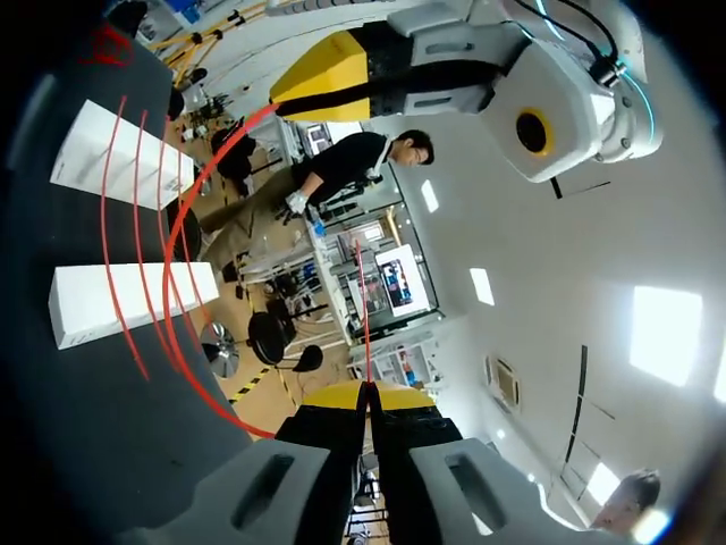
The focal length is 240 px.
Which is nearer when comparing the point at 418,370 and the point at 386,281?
the point at 386,281

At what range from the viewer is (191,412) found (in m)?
0.270

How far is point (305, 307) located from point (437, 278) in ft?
12.450

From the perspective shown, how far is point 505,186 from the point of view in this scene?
2.064 meters

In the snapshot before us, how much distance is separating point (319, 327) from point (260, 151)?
285.9 centimetres

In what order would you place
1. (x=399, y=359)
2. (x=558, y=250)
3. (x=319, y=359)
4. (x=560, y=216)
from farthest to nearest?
(x=399, y=359), (x=558, y=250), (x=560, y=216), (x=319, y=359)

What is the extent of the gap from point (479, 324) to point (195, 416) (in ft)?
14.562

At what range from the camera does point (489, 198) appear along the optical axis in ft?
8.078

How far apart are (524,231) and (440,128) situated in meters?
1.987

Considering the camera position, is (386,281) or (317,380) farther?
(317,380)

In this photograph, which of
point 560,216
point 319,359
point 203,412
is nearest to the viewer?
point 203,412

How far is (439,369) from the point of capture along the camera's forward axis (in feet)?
14.833

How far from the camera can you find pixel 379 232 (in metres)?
5.798

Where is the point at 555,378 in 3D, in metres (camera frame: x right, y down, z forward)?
(2.065, 1.115, 1.879)

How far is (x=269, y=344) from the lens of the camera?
125.2cm

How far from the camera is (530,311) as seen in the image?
7.457 ft

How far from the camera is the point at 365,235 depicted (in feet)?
18.949

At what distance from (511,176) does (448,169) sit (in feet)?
4.990

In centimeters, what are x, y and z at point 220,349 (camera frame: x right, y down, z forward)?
(-95.3, 45.5, 127.3)

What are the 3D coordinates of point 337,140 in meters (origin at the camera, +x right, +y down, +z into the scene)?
(-0.332, -1.439, 2.192)

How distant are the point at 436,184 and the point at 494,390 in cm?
405.7

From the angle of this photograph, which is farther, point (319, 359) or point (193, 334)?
point (319, 359)

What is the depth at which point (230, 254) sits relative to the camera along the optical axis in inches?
51.45
